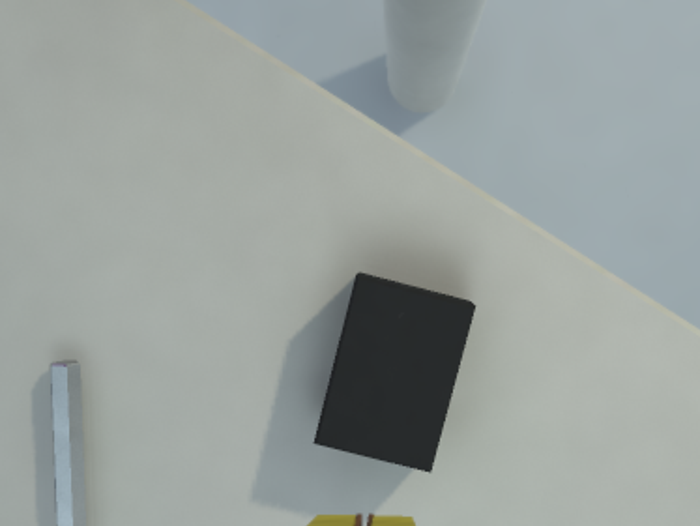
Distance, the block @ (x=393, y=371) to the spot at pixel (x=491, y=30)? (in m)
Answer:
0.848
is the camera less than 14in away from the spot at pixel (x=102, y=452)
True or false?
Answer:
true
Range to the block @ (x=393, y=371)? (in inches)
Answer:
7.8
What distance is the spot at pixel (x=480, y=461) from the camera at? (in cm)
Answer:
21.9
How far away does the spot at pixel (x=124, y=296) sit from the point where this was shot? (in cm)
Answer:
22.5
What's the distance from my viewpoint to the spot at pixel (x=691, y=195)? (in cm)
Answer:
95.0
